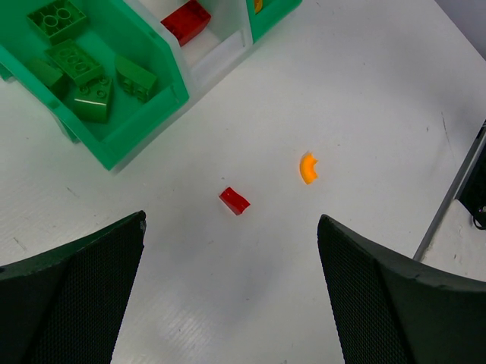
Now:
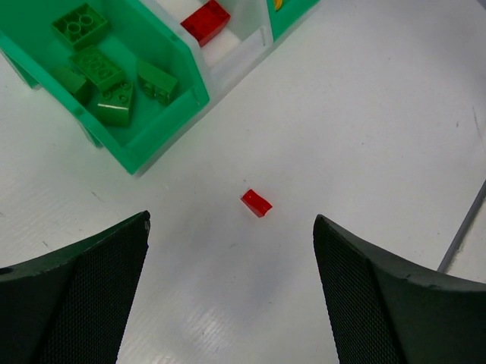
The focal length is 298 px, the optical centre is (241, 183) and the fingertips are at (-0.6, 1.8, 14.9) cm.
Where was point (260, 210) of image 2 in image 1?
[238, 208]
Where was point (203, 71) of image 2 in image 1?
[183, 69]
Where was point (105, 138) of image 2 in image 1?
[81, 132]
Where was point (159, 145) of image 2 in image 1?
[137, 142]
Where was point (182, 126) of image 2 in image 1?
[161, 123]
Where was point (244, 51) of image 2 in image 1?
[224, 51]
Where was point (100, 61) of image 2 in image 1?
[78, 55]
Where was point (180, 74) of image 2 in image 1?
[159, 71]
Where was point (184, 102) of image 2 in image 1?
[164, 99]
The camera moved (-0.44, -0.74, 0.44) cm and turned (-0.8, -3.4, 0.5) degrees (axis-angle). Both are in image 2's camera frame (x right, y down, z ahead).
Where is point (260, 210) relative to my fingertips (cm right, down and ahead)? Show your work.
Same point in image 1: (238, 208)
Lens distortion: small
Corrected for the turn = (238, 208) rotated by (0.8, 3.4, -0.5) degrees = (256, 204)
Shift in y = 204 − 210 = -6 px, too small to triangulate
Estimated depth ≈ 33.8 cm
Right of the camera = (x − centre x) × depth ÷ focal length = (260 − 241) × 33.8 ÷ 298 = 2.2 cm
Down from the camera = (y − centre y) × depth ÷ focal length = (210 − 183) × 33.8 ÷ 298 = 3.1 cm
From the fingertips = (right, down, depth) − fingertips = (2.2, 3.1, 33.8) − (-0.6, 1.8, 14.9) = (2.8, 1.3, 18.9) cm
If I closed now, would that point be between the fingertips? no
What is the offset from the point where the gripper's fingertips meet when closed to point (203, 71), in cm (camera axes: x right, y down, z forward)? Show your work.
Same point in image 1: (183, 69)
Lens distortion: small
Corrected for the turn = (183, 69) rotated by (0.8, 3.4, -0.5) degrees = (200, 66)
Shift in y = 66 − 71 = -5 px, too small to triangulate
Estimated depth ≈ 30.8 cm
Right of the camera = (x − centre x) × depth ÷ focal length = (203 − 241) × 30.8 ÷ 298 = -3.9 cm
Down from the camera = (y − centre y) × depth ÷ focal length = (71 − 183) × 30.8 ÷ 298 = -11.6 cm
From the fingertips = (right, down, depth) − fingertips = (-3.9, -11.6, 30.8) − (-0.6, 1.8, 14.9) = (-3.3, -13.4, 15.9) cm
If I closed now, would that point be between the fingertips? no
